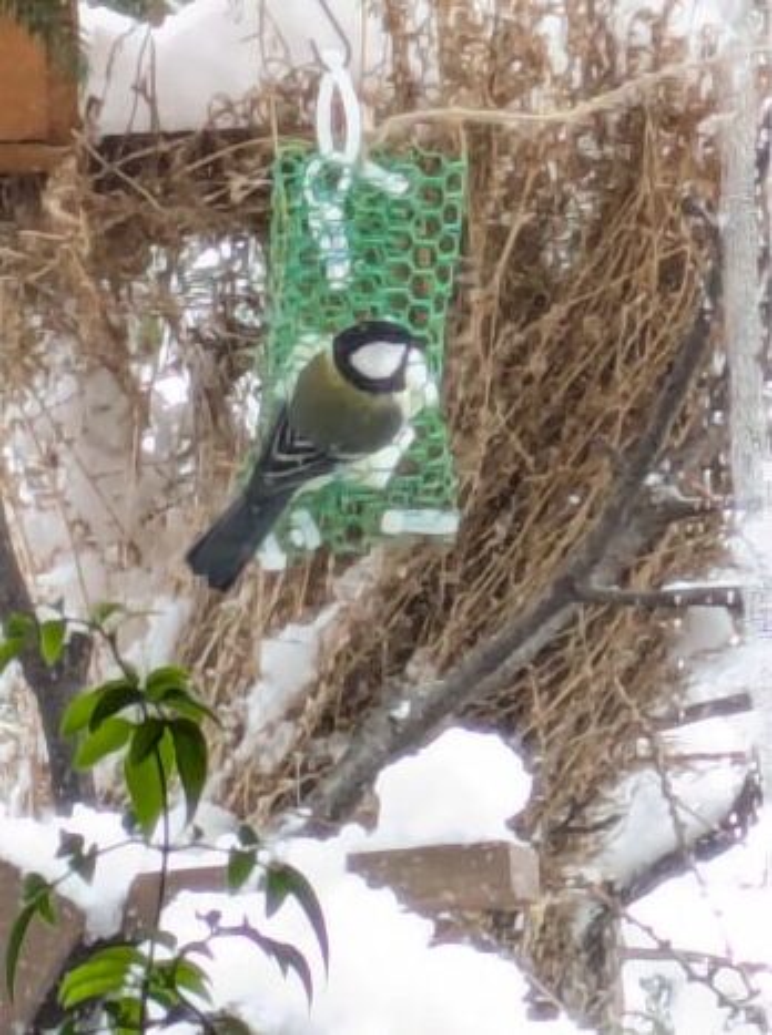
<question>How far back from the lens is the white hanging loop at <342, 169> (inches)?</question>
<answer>Roughly 58.4 inches.</answer>
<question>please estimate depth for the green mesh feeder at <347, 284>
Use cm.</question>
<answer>Its depth is about 149.4 centimetres.</answer>
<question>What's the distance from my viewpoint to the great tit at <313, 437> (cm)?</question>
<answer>144.3 centimetres or so.</answer>
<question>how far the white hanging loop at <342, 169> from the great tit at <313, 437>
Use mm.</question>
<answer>I get 127 millimetres.</answer>
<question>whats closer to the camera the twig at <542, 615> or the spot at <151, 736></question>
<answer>The spot at <151, 736>, by the look of it.</answer>
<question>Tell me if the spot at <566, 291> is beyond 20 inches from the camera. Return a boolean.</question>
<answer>true</answer>
